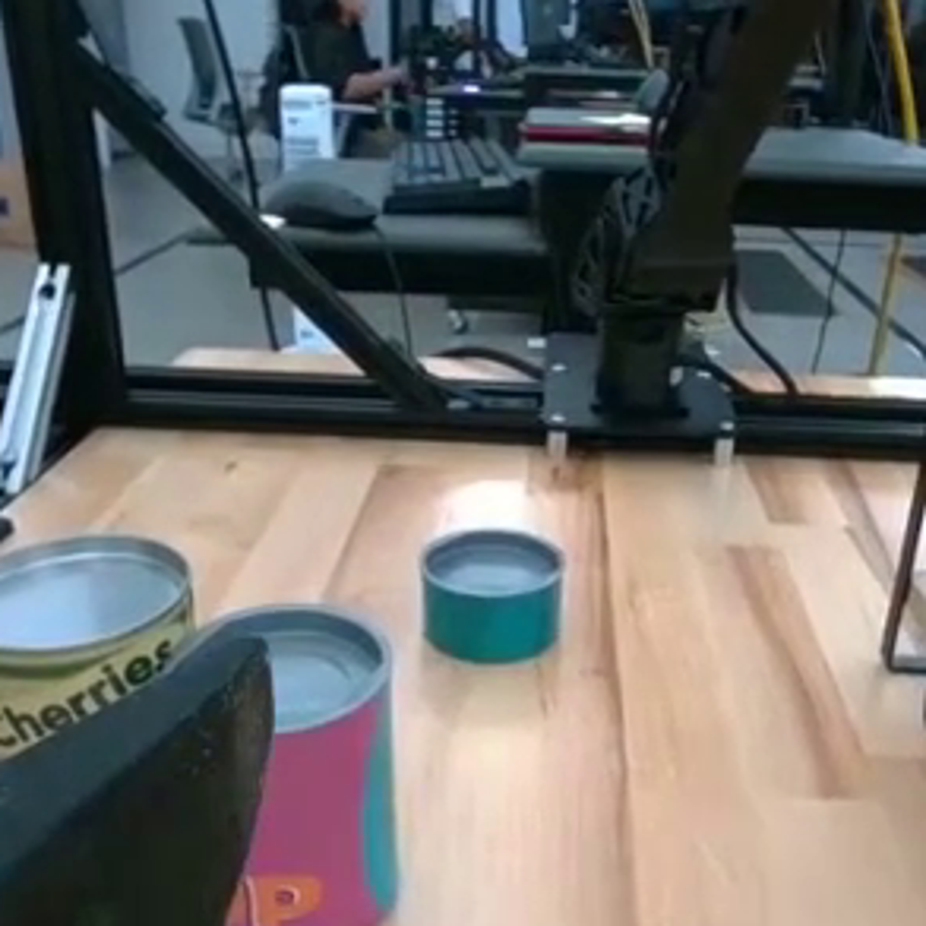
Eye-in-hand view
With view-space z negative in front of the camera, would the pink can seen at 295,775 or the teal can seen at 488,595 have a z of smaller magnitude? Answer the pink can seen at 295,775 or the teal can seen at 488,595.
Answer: the pink can
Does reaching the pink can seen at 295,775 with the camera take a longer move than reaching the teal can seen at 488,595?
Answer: no
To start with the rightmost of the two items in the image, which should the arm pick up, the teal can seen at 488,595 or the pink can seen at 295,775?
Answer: the teal can
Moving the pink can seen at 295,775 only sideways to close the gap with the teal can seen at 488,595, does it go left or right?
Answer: right
